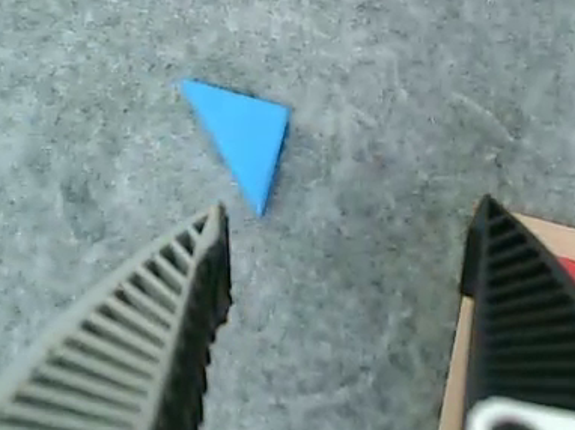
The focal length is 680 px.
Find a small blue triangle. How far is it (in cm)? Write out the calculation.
Location: (241, 140)
Opposite edges: (218, 150), (288, 108)
Size in the image = sqrt((288 - 218)^2 + (150 - 108)^2) = 82 px
Physical size: about 2.4 cm
Distance = focal length * physical size / size in the image = 680 * 2.4 / 82 = 19.9 cm
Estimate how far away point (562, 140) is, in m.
0.212
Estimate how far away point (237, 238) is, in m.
0.195
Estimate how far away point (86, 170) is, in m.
0.195
